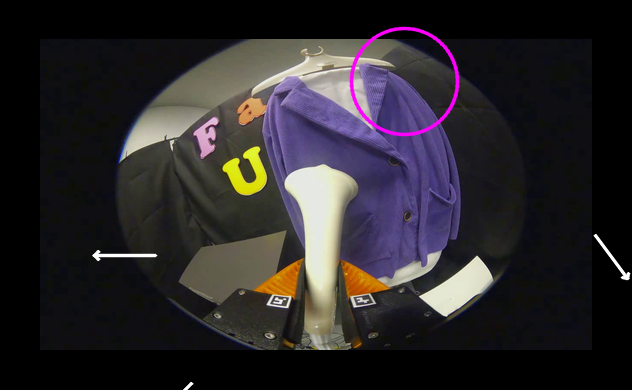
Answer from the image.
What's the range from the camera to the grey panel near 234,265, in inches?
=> That's 11.9 inches.
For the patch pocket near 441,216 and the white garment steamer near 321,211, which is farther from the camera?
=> Looks like the patch pocket.
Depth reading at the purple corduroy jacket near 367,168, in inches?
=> Maybe 8.5 inches.
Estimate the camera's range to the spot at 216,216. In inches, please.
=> The depth is 31.4 inches.
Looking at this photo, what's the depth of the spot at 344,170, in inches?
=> 8.7 inches, roughly.
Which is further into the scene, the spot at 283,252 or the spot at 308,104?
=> The spot at 283,252, it's more distant.
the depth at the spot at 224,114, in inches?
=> The depth is 24.6 inches.
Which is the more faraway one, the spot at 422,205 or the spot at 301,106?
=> The spot at 422,205 is farther.
